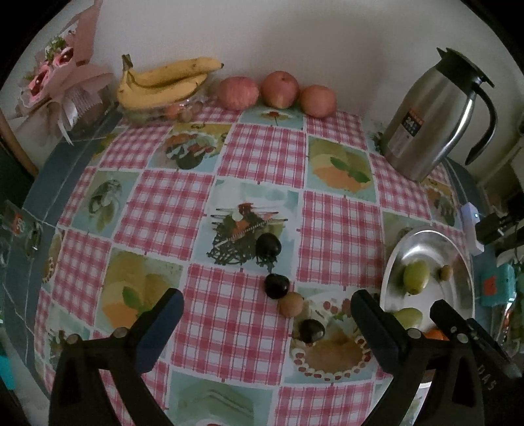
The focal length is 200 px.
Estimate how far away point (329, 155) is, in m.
0.297
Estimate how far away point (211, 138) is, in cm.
29.5
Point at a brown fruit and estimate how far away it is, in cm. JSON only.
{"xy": [291, 303], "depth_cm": 18.8}
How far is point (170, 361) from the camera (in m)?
0.170
